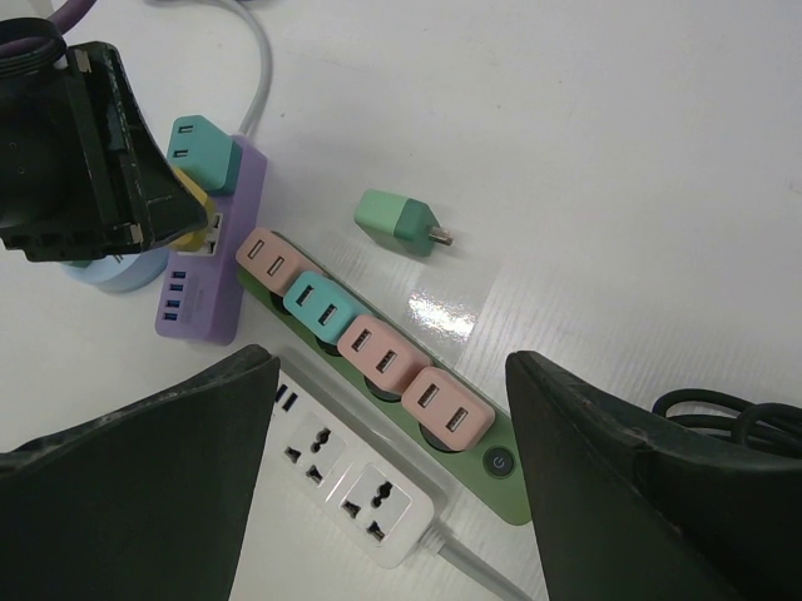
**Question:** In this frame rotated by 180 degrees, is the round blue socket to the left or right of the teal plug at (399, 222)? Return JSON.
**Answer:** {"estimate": "right"}

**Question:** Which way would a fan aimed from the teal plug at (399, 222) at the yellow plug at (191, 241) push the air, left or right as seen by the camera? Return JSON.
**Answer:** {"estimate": "left"}

